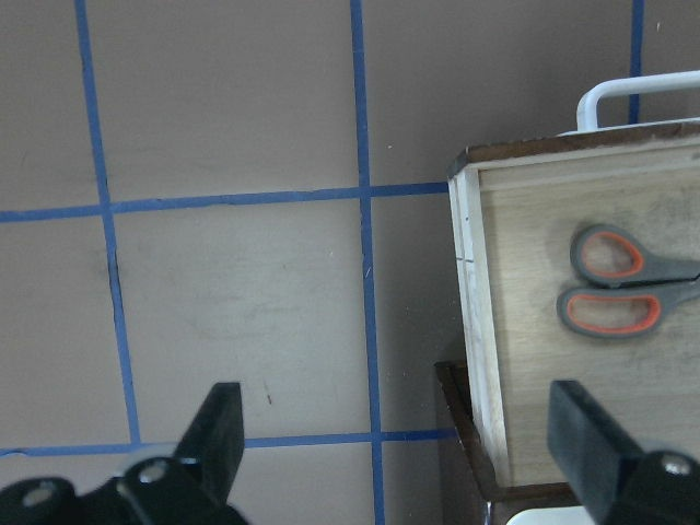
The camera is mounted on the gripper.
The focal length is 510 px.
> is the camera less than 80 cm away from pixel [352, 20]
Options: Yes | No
Yes
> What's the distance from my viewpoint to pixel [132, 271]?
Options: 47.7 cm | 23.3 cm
47.7 cm
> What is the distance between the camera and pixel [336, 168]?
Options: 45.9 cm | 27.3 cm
45.9 cm
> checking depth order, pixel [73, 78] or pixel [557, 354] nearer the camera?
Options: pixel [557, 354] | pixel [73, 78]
pixel [557, 354]
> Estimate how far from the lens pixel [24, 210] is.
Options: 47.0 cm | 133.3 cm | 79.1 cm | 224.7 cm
47.0 cm
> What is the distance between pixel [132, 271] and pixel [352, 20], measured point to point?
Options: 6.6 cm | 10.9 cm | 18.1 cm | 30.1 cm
30.1 cm
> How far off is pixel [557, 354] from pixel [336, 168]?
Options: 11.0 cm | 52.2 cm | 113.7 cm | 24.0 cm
24.0 cm
